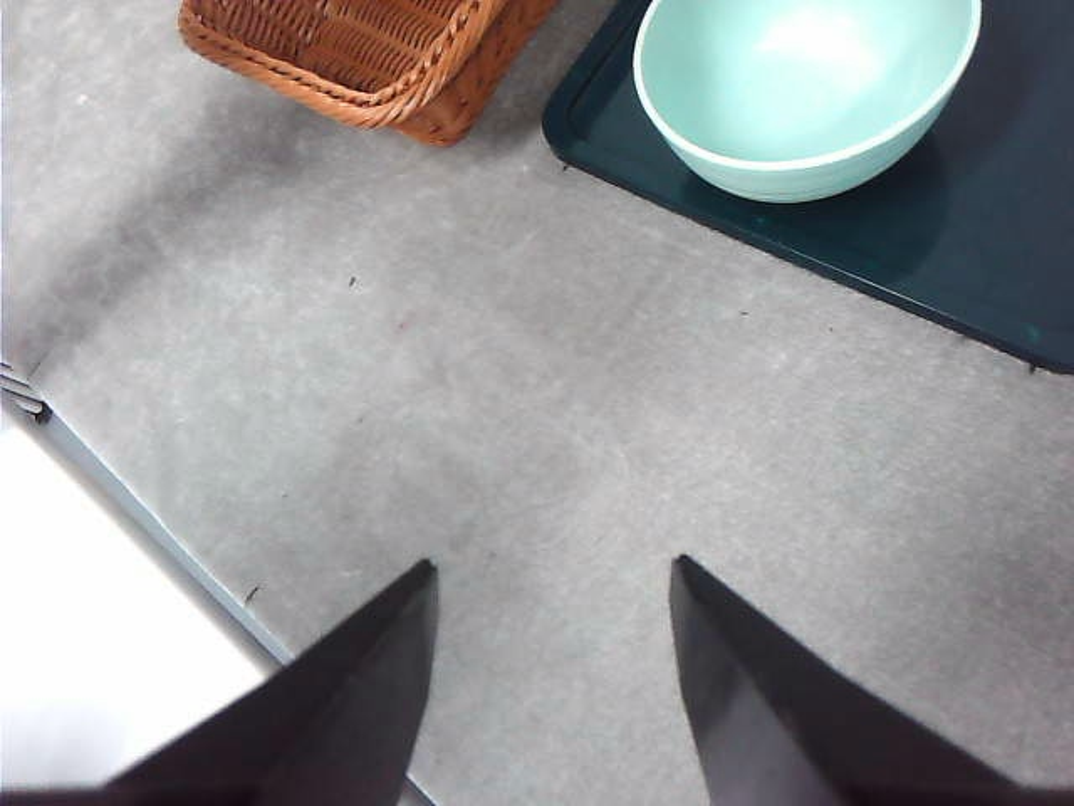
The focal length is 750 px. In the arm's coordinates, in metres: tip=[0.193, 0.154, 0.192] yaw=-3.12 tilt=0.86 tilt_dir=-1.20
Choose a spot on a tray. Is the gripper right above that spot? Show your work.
Tray: pixel (990, 252)
Going straight down, the gripper lands at: (728, 671)
Gap right in the picture ≈ 0.110 m
Gap up in the picture ≈ 0.144 m
Picture right, in the arm's axes = (cos(yaw), sin(yaw)) = (cos(-3.12), sin(-3.12)) = (-1.000, -0.022)
Picture up, in the arm's axes = (-sin(yaw), cos(yaw)) = (0.022, -1.000)
Move = gap right × picture right + gap up × picture up = 0.110 × (-1.000, -0.022) + 0.144 × (0.022, -1.000) = (-0.107, -0.146) m
New position = tip + move = (0.193, 0.154) + (-0.107, -0.146) = (0.086, 0.008) m
Distance to move = √((-0.107)² + (-0.146)²) = 0.181 m
Lined up (within 0.02 m)? 0.181 ≥ 0.02, so no
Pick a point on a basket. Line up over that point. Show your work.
Basket: pixel (361, 51)
Going straight down, the gripper lands at: (728, 671)
Gap right in the picture ≈ -0.168 m
Gap up in the picture ≈ 0.329 m
Picture right, in the arm's axes = (cos(yaw), sin(yaw)) = (cos(-3.12), sin(-3.12)) = (-1.000, -0.022)
Picture up, in the arm's axes = (-sin(yaw), cos(yaw)) = (0.022, -1.000)
Move = gap right × picture right + gap up × picture up = -0.168 × (-1.000, -0.022) + 0.329 × (0.022, -1.000) = (0.175, -0.325) m
New position = tip + move = (0.193, 0.154) + (0.175, -0.325) = (0.368, -0.171) m
Distance to move = √(0.175² + (-0.325)²) = 0.369 m
Already lined up (within 0.02 m)? 0.369 ≥ 0.02, so no
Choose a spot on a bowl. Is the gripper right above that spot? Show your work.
Bowl: pixel (808, 93)
Going straight down, the gripper lands at: (728, 671)
Gap right in the picture ≈ 0.058 m
Gap up in the picture ≈ 0.234 m
Picture right, in the arm's axes = (cos(yaw), sin(yaw)) = (cos(-3.12), sin(-3.12)) = (-1.000, -0.022)
Picture up, in the arm's axes = (-sin(yaw), cos(yaw)) = (0.022, -1.000)
Move = gap right × picture right + gap up × picture up = 0.058 × (-1.000, -0.022) + 0.234 × (0.022, -1.000) = (-0.053, -0.235) m
New position = tip + move = (0.193, 0.154) + (-0.053, -0.235) = (0.140, -0.081) m
Distance to move = √((-0.053)² + (-0.235)²) = 0.241 m
Lined up (within 0.02 m)? 0.241 ≥ 0.02, so no
